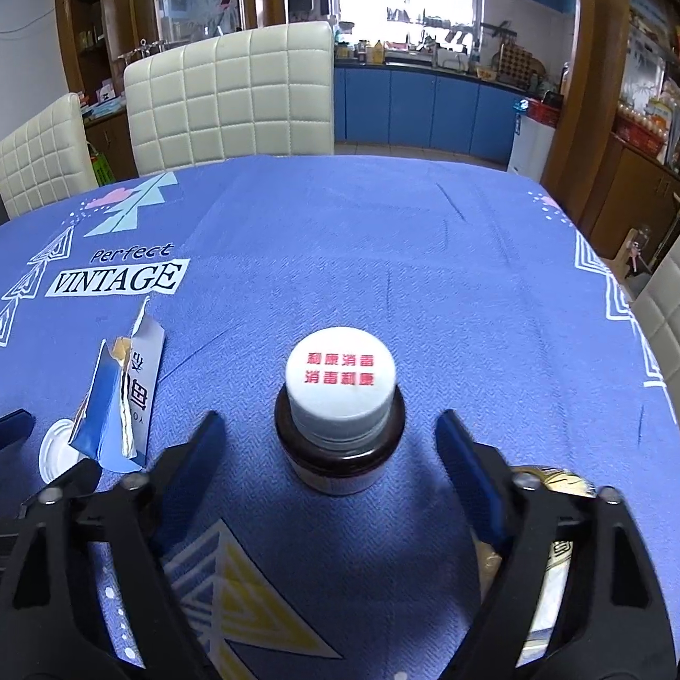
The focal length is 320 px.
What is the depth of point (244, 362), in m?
0.170
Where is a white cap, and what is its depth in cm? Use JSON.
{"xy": [340, 376], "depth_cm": 8.3}
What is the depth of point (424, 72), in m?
1.872
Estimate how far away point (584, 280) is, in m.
0.206
